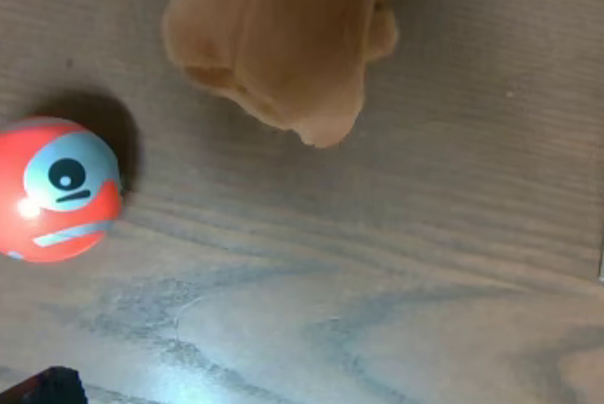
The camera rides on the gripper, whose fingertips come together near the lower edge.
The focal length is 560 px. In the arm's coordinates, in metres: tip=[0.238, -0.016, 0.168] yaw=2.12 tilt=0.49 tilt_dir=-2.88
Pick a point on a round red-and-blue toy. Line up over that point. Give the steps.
Round red-and-blue toy: at (40, 172)
Spot straight below the gripper: (288, 271)
Gap right in the picture ≈ -0.094 m
Gap up in the picture ≈ 0.044 m
Picture right, in the arm's axes = (cos(yaw), sin(yaw)) = (cos(2.12), sin(2.12)) = (-0.522, 0.853)
Picture up, in the arm's axes = (-sin(yaw), cos(yaw)) = (-0.853, -0.522)
Move = gap right × picture right + gap up × picture up = -0.094 × (-0.522, 0.853) + 0.044 × (-0.853, -0.522) = (0.012, -0.103) m
Goal = tip + move = (0.238, -0.016) + (0.012, -0.103) = (0.250, -0.119) m
Length of the move = √(0.012² + (-0.103)²) = 0.104 m
Lined up before the move (within 0.02 m)? 0.104 ≥ 0.02, so no
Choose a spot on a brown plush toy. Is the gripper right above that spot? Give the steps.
Brown plush toy: at (279, 23)
Spot straight below the gripper: (288, 271)
Gap right in the picture ≈ -0.008 m
Gap up in the picture ≈ 0.098 m
Picture right, in the arm's axes = (cos(yaw), sin(yaw)) = (cos(2.12), sin(2.12)) = (-0.522, 0.853)
Picture up, in the arm's axes = (-sin(yaw), cos(yaw)) = (-0.853, -0.522)
Move = gap right × picture right + gap up × picture up = -0.008 × (-0.522, 0.853) + 0.098 × (-0.853, -0.522) = (-0.079, -0.058) m
Goal = tip + move = (0.238, -0.016) + (-0.079, -0.058) = (0.159, -0.074) m
Length of the move = √((-0.079)² + (-0.058)²) = 0.098 m
Lined up (within 0.02 m)? 0.098 ≥ 0.02, so no
